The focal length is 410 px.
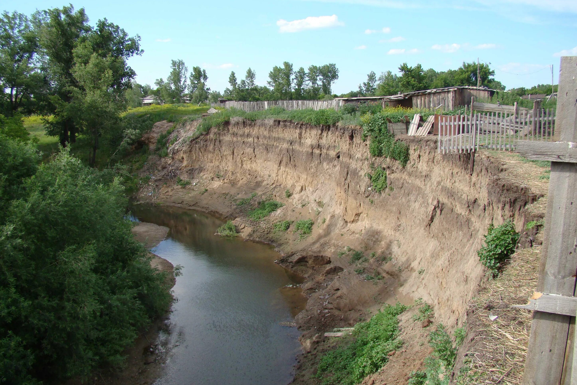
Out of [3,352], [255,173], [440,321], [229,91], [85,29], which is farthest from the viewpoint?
[229,91]

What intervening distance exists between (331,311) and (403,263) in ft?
12.5

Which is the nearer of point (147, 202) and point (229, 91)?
point (147, 202)

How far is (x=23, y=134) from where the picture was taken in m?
25.3

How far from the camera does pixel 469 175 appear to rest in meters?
14.4

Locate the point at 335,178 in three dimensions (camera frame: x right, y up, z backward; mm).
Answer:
(2932, 886, -25593)

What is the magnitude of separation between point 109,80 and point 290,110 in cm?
1826

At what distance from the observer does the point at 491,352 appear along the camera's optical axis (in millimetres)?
6420

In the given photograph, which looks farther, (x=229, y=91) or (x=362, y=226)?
(x=229, y=91)

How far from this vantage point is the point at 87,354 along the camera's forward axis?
12.2 meters

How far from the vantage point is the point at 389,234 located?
1985cm

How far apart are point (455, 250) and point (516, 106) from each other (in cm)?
509

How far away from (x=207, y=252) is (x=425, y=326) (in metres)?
16.2

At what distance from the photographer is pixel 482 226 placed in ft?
42.5

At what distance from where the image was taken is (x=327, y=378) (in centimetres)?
1285

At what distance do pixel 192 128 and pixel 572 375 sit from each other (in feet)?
136

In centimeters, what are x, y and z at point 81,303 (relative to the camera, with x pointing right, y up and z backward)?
(-597, -319, -1185)

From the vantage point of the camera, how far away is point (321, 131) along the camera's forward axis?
27.8 metres

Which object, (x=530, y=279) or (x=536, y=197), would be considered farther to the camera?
(x=536, y=197)

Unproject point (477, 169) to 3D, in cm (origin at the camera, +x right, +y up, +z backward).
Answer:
(634, 77, -1387)

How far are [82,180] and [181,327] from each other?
702cm

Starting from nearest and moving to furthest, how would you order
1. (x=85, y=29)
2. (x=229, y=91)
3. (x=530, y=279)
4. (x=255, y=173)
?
1. (x=530, y=279)
2. (x=255, y=173)
3. (x=85, y=29)
4. (x=229, y=91)

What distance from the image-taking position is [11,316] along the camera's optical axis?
10.6 m
